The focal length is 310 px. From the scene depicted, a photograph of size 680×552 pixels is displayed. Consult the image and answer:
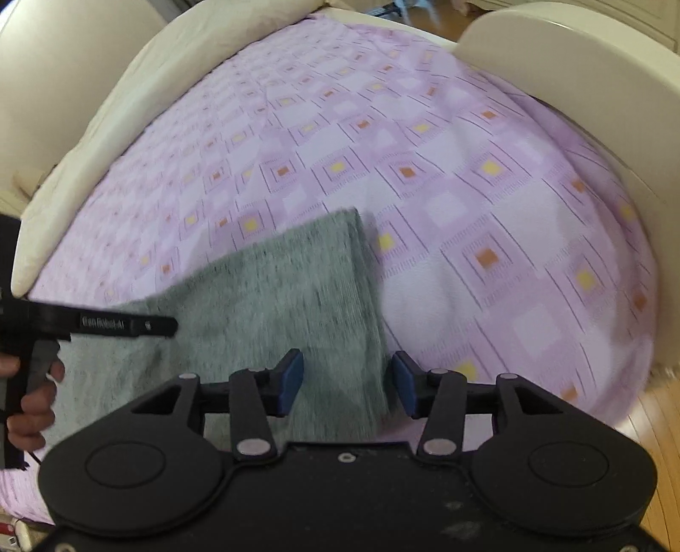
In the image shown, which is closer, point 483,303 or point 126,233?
point 483,303

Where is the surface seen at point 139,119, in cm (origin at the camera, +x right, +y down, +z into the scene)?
(-53.0, -38.7, 56.3)

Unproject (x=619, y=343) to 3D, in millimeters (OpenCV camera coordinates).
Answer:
(139, 35, 120)

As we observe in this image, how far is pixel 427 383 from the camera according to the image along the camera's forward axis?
94 mm

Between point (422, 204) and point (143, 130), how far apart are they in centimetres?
77.0

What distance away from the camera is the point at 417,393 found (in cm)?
9.1

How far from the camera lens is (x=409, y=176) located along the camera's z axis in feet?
0.68

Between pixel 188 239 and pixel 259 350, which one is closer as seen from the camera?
pixel 259 350

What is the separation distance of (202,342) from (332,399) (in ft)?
0.33

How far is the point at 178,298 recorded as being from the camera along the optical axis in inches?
8.24

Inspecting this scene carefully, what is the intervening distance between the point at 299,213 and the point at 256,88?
1.028ft

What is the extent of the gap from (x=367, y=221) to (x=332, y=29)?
486mm

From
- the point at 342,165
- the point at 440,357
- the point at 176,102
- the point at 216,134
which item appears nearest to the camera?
the point at 440,357

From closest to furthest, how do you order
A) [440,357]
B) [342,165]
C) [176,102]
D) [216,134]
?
[440,357] < [342,165] < [216,134] < [176,102]

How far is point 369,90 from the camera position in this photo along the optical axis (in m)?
0.29

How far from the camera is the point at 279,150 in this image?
0.934 ft

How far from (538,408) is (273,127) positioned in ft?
1.14

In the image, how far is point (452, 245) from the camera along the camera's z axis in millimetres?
172

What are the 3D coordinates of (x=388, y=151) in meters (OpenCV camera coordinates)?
(0.025, -0.098, 0.229)

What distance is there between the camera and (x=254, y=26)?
21.12 inches

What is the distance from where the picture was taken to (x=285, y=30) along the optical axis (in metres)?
0.55

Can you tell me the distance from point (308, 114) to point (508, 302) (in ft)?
0.89

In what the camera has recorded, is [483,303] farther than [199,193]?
No
